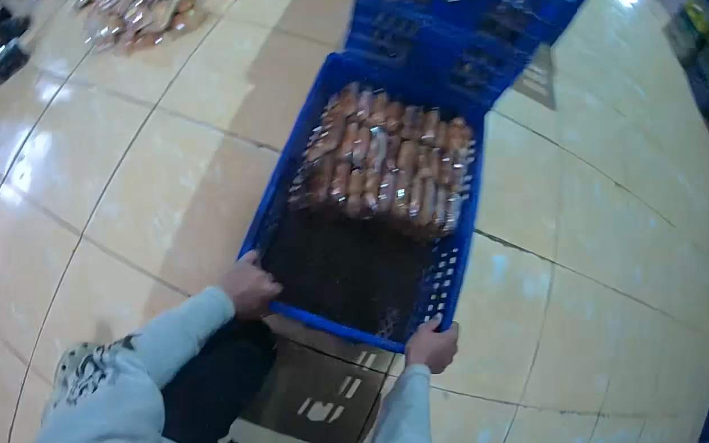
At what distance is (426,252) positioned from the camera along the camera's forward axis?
79.4 centimetres

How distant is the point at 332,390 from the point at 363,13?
79.7 centimetres

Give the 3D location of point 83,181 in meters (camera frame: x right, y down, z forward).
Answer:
(-0.710, -0.094, 0.710)

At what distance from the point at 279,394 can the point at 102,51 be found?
3.744 feet

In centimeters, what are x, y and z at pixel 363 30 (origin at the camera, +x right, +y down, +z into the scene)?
(3.4, -39.6, 65.5)

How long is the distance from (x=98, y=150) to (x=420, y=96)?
2.795 ft

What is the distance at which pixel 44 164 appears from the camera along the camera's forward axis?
70.3cm

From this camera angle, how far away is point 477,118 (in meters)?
0.785

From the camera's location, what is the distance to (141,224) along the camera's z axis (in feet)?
2.363

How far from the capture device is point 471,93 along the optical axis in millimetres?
755

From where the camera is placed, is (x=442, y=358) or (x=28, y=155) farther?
(x=28, y=155)

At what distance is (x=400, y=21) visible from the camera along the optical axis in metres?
0.626

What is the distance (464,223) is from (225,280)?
465mm

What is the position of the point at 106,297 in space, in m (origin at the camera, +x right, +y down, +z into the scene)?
(-0.555, 0.193, 0.637)

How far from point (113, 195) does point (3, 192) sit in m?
0.475

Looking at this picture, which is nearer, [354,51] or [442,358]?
[442,358]

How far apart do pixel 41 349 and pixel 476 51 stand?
128.2 centimetres

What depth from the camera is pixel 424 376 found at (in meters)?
0.500

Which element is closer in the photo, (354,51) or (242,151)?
(354,51)

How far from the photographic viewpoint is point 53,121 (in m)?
0.737

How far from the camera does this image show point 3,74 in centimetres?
71.7
